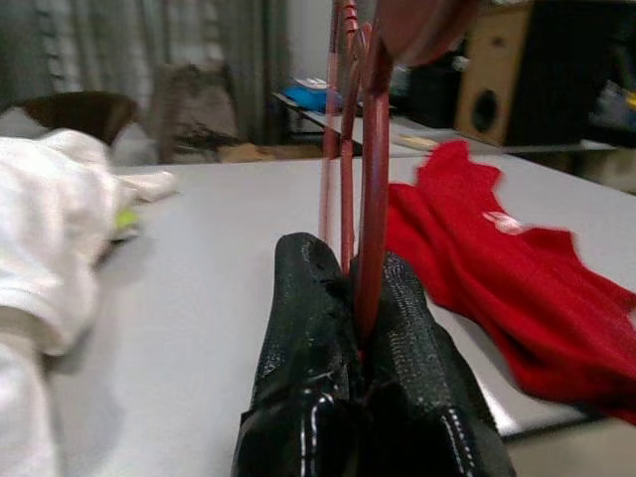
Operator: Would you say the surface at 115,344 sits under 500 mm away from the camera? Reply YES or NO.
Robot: YES
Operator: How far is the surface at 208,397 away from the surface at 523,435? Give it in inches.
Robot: 8.0 in
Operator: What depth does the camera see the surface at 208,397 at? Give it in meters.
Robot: 0.264 m
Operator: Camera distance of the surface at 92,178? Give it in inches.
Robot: 16.0 in
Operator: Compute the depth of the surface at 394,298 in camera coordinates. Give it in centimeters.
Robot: 6.8 cm
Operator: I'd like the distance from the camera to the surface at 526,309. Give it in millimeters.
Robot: 304 mm
